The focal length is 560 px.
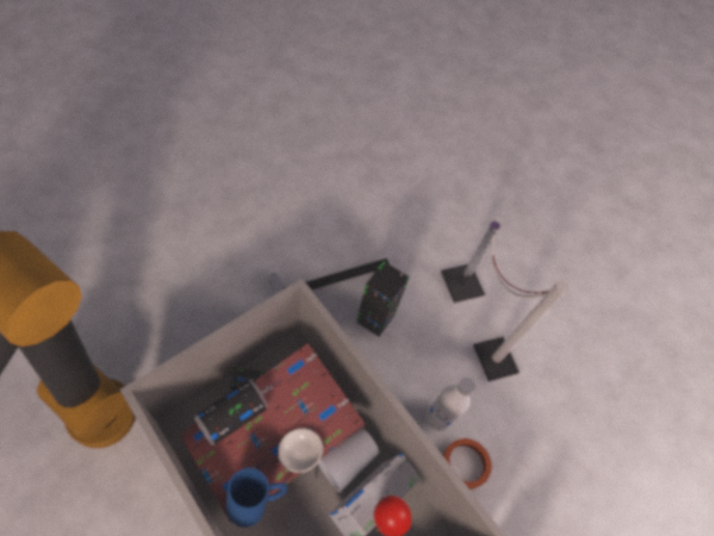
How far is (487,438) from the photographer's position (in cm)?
124.7

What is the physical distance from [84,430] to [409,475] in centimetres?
61.9

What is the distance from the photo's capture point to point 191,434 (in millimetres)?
1076

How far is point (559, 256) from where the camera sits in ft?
4.92

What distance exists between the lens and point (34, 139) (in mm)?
1519

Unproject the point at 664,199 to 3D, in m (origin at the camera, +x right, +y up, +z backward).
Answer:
(0.858, 0.192, -1.630)

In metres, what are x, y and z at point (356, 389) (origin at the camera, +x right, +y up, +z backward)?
(-0.002, -0.255, -1.185)

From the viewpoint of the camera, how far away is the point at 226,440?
3.512 feet

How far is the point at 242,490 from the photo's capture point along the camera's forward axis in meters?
1.03

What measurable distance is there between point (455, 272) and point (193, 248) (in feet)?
2.17

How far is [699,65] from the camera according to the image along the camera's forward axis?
1.93m

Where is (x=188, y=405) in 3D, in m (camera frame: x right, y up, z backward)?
(-0.367, -0.298, -1.209)

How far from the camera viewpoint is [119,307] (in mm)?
1306

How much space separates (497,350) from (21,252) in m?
0.97

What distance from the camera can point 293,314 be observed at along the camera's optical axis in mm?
1225

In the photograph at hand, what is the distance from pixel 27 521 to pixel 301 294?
694 millimetres
